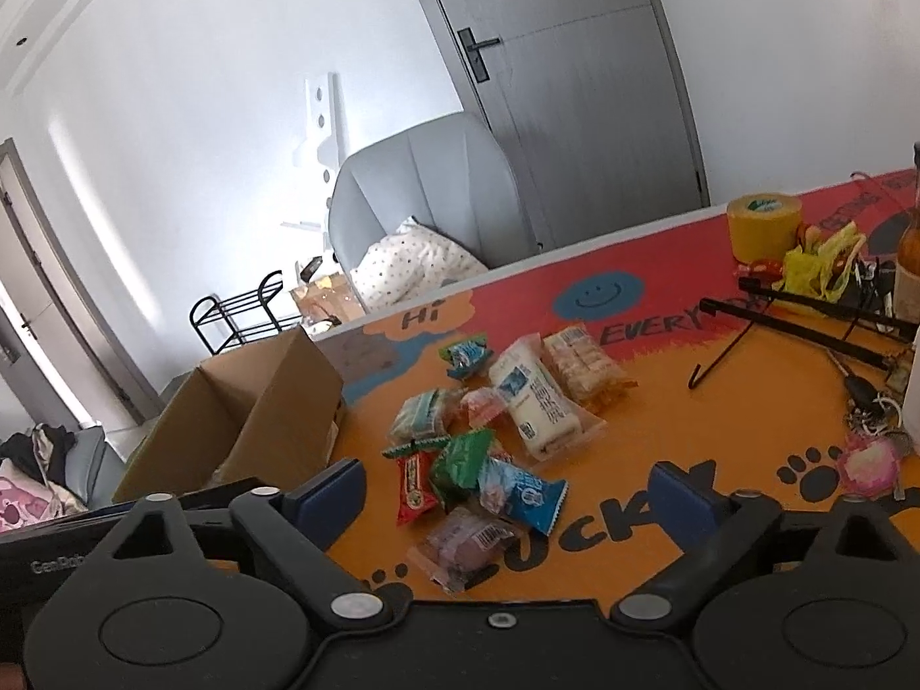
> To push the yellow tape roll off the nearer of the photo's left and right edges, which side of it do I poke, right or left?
Left
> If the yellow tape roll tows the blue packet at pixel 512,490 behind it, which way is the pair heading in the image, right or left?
Right
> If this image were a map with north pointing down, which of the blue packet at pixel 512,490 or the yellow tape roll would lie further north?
The blue packet
